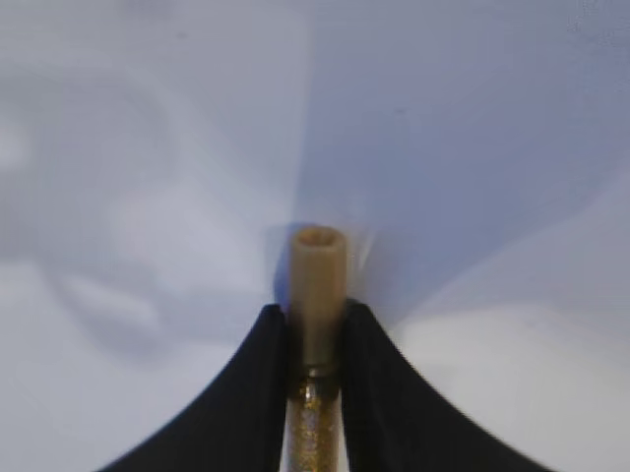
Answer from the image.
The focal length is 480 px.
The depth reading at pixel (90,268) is 13.4 cm.
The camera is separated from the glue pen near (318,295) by 10.5 cm.
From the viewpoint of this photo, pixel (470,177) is 10.5 cm away.
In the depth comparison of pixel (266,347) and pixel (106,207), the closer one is pixel (266,347).
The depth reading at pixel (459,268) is 11.5 cm.
